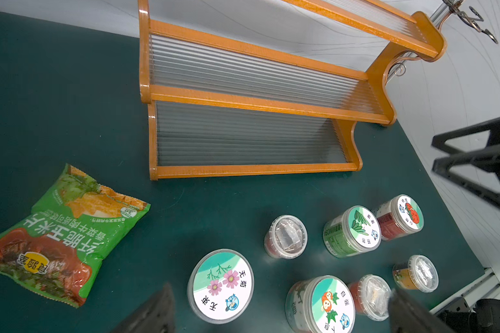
- the snack bag seen at (51,252) L/R: Left
